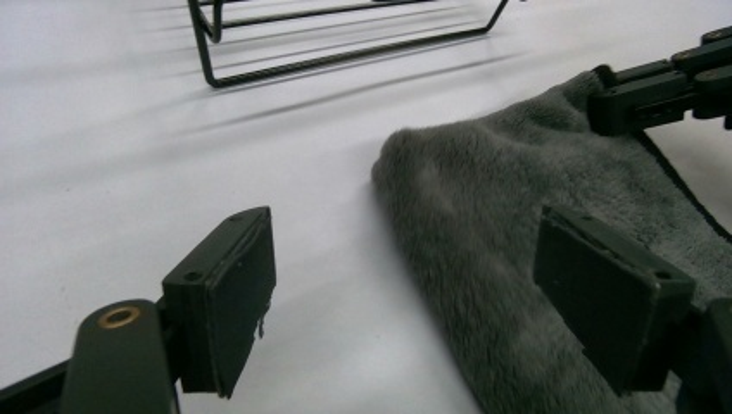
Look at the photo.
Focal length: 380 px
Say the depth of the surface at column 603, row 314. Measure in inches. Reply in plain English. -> About 2.8 inches from the camera.
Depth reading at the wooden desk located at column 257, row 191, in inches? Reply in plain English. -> I don't see a wooden desk.
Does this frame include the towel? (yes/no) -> yes
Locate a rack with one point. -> column 346, row 43
